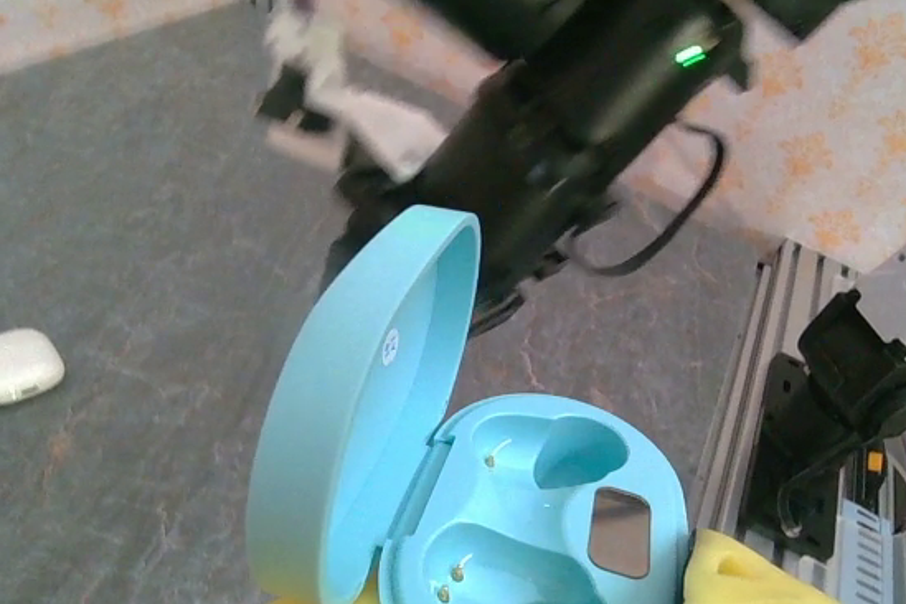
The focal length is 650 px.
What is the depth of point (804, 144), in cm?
69.1
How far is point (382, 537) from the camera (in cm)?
8.0
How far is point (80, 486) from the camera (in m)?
0.36
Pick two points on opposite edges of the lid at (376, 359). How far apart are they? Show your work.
Actual size ≈ 4.9 cm
Edge pixels: (279, 594), (438, 210)
Size in pixels = √((438 − 279)² + (594 − 210)²) = 416 px
